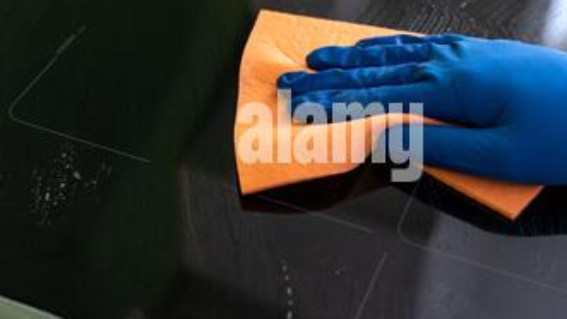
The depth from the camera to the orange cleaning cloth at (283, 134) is 72.3 cm.
